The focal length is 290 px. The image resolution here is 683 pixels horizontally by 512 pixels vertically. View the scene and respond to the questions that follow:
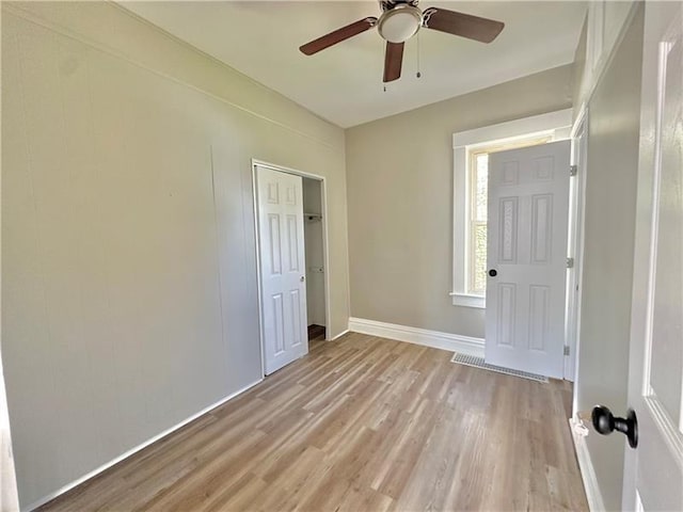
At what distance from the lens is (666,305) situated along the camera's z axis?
0.48 m

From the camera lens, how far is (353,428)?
206cm

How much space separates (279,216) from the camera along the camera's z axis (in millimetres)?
2936

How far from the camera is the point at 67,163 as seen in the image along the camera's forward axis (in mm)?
1564

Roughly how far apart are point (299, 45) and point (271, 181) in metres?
1.14

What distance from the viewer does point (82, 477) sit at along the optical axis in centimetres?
165

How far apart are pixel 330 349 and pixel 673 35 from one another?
3.37m

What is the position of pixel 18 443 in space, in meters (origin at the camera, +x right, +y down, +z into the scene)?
(-1.59, 0.92, 1.43)

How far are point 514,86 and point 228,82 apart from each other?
2.60m

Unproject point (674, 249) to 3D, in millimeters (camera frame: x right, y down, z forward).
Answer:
(523, -11, 456)

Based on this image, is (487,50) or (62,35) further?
(487,50)

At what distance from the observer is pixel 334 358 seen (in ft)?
10.4

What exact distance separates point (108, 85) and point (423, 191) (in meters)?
2.84

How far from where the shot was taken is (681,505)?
16.2 inches

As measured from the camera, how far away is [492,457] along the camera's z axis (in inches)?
69.6

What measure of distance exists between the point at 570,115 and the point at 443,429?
2759mm

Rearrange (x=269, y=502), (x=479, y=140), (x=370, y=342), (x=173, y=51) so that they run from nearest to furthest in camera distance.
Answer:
(x=269, y=502)
(x=173, y=51)
(x=479, y=140)
(x=370, y=342)

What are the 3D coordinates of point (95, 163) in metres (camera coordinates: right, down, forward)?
(-1.42, -0.53, 1.67)

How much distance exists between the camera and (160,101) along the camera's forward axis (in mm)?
1959

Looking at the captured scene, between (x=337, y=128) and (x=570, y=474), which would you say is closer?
(x=570, y=474)

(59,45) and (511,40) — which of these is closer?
(59,45)

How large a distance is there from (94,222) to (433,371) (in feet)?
9.55

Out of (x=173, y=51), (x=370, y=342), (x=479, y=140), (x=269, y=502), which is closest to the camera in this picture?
(x=269, y=502)
